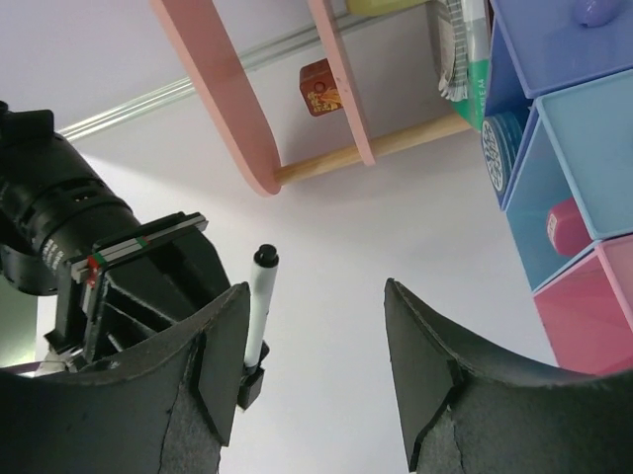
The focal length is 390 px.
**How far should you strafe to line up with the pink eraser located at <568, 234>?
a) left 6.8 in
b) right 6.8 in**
b)

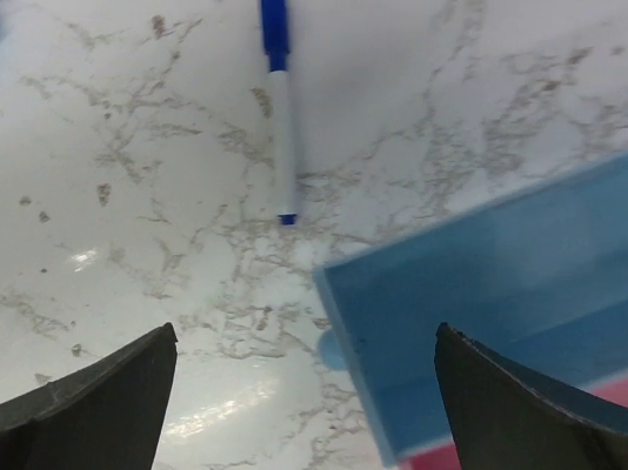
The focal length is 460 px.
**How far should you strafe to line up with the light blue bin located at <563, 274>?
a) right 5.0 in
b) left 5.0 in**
a)

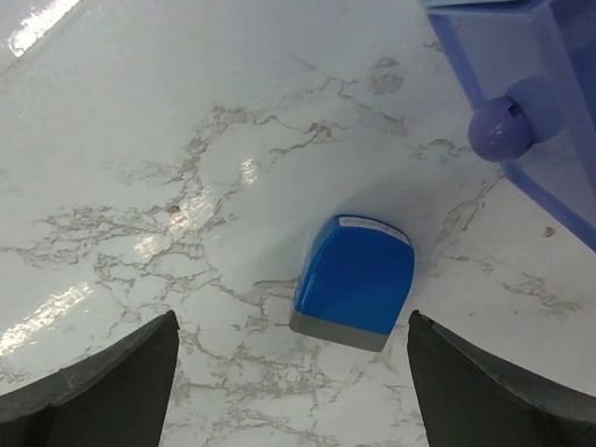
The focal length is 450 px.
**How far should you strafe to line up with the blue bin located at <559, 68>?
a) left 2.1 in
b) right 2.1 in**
b)

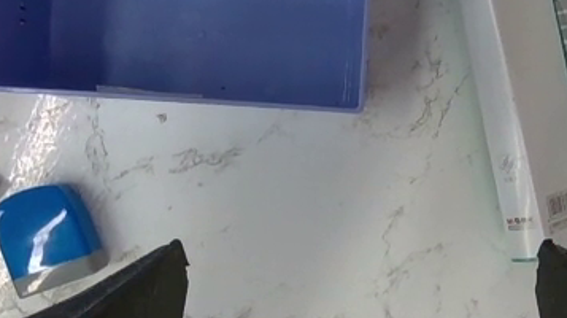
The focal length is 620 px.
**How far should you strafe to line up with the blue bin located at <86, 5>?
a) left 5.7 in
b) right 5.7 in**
a)

